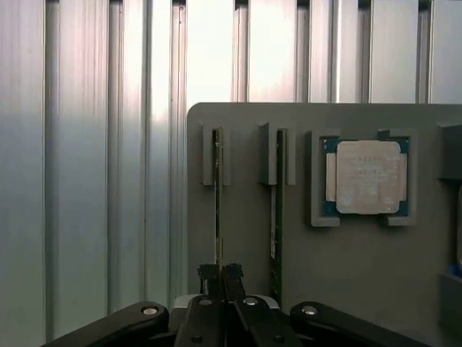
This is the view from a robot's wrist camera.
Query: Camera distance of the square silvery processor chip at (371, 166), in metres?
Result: 0.198
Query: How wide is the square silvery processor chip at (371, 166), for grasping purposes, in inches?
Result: 1.7
